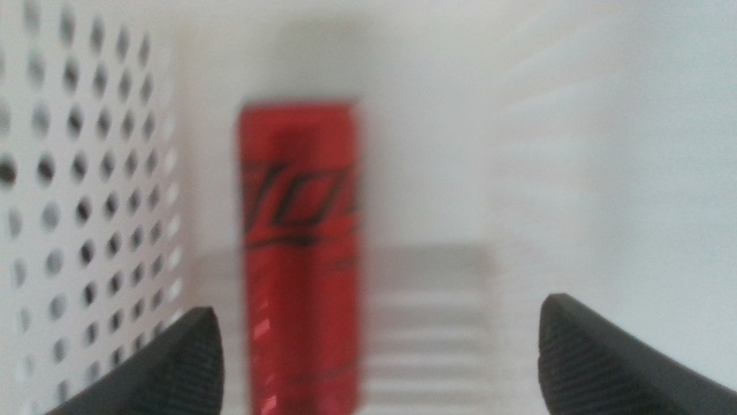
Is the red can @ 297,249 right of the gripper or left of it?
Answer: left
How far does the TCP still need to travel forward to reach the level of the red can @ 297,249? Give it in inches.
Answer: 3.0 in
